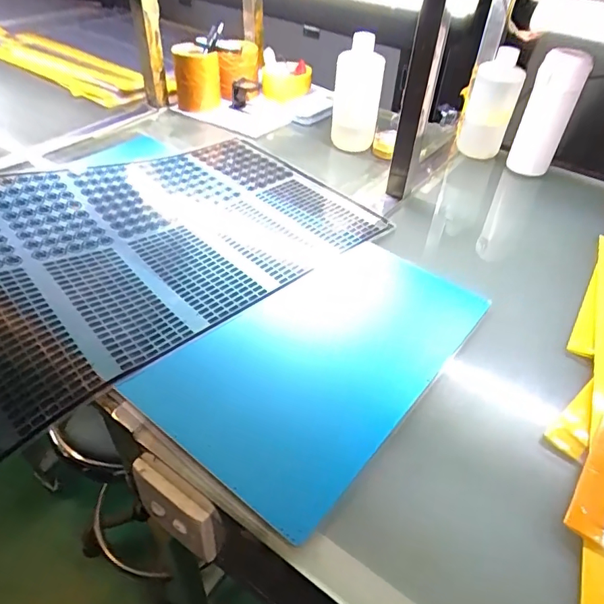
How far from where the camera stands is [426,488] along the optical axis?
38.7 cm

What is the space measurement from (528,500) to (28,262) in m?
0.531

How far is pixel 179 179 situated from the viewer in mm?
729

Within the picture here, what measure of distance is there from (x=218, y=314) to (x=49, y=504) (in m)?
0.903

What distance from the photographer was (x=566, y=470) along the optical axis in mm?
396

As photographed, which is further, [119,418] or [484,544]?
[119,418]

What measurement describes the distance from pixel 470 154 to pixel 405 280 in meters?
0.395

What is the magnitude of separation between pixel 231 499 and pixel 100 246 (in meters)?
0.353

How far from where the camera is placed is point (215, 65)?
3.100 ft

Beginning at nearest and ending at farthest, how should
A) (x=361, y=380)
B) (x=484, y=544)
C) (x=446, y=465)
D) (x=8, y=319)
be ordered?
(x=484, y=544) → (x=446, y=465) → (x=8, y=319) → (x=361, y=380)

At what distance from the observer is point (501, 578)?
0.337 m

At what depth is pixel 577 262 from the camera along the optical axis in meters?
0.762

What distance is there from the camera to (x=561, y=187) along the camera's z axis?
0.773 m

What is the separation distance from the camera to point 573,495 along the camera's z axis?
1.232 feet

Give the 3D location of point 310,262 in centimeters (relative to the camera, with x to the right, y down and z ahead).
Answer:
(1.2, -5.6, 67.7)

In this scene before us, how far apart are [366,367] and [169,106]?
65.4 cm

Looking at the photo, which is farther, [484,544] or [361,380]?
[361,380]

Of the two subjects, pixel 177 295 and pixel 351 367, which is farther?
pixel 351 367

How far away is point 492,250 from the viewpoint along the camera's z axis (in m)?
0.885

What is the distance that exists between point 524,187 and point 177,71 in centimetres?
66.7

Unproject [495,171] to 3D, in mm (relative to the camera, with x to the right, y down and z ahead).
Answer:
(330, -223, 823)

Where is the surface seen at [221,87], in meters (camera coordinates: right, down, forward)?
(-0.160, -0.429, 0.965)

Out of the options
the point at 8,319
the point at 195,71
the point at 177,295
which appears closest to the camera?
the point at 8,319
